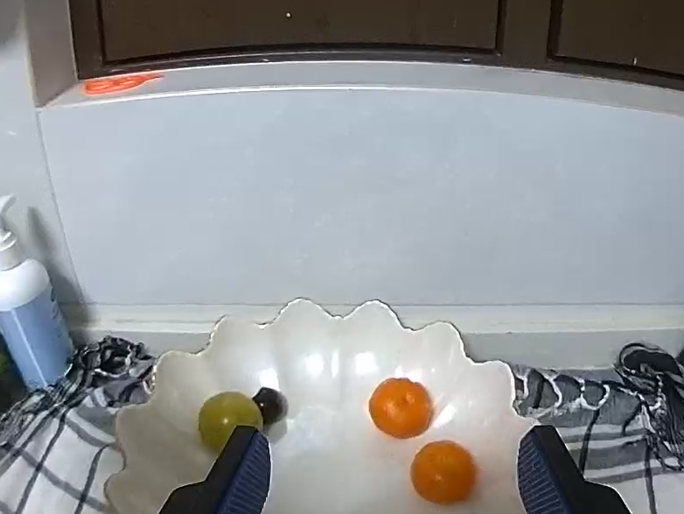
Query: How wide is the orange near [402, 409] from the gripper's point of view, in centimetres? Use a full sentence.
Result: To grasp the orange near [402, 409], the gripper must open about 4.8 cm.
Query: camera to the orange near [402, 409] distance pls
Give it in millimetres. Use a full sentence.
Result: The orange near [402, 409] sits 395 mm from the camera.
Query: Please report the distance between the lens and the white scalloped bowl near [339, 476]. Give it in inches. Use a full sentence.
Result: The estimated depth of the white scalloped bowl near [339, 476] from the camera is 14.9 in.
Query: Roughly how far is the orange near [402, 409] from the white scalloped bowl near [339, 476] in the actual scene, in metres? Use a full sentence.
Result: Measured point to point, the orange near [402, 409] and the white scalloped bowl near [339, 476] are 0.069 m apart.
